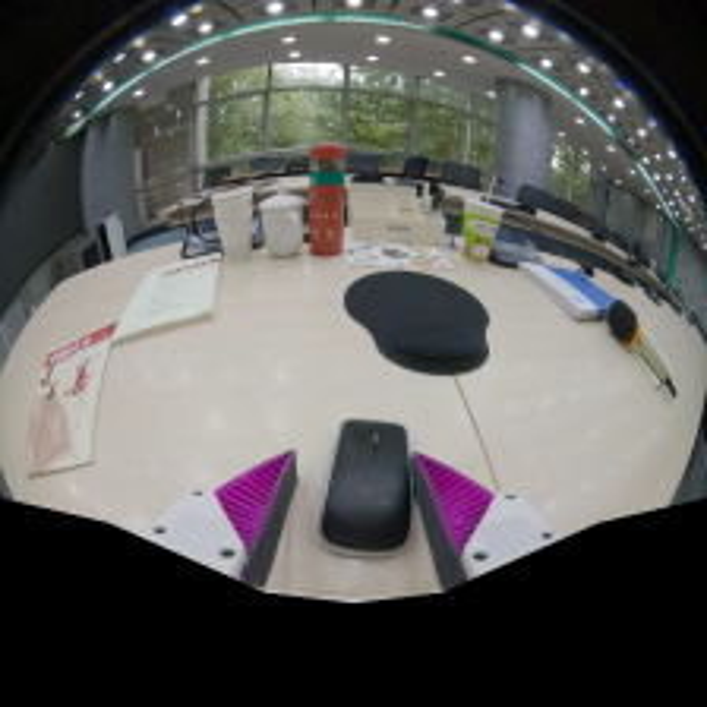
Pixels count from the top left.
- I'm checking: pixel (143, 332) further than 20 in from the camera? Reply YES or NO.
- NO.
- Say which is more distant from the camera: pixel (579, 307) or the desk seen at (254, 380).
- Pixel (579, 307).
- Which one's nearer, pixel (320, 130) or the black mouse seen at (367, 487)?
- The black mouse seen at (367, 487).
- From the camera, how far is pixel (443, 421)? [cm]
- Around 23.5 cm.
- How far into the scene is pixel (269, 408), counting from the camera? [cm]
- Around 23.8 cm.
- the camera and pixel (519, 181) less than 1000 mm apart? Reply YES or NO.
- NO.
